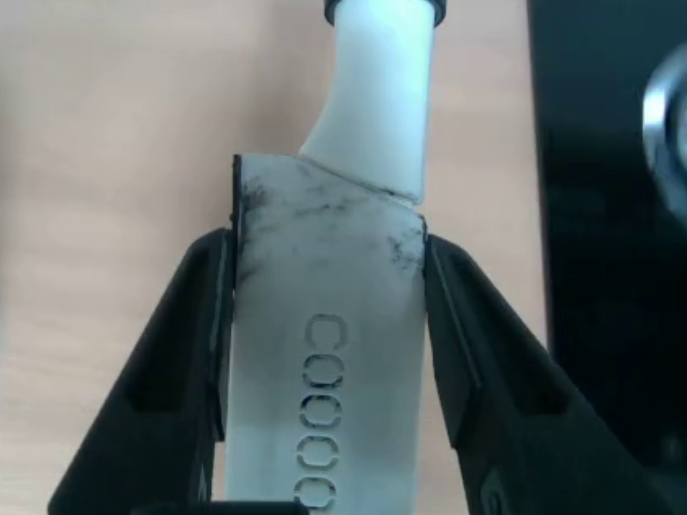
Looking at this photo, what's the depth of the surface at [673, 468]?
About 313 millimetres
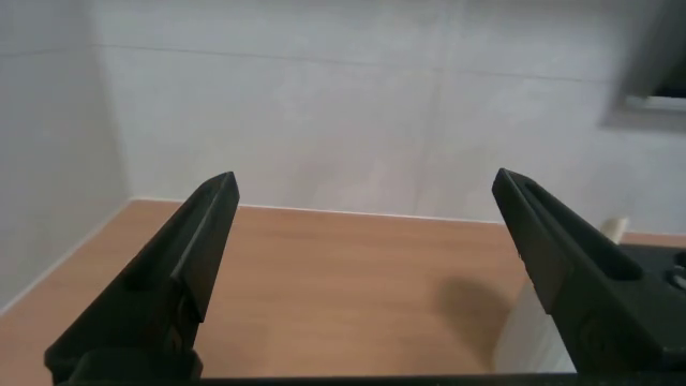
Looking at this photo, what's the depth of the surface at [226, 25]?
About 772 millimetres
